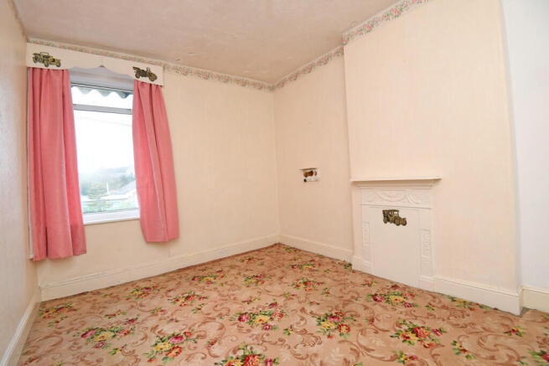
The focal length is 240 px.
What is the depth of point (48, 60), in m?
2.32
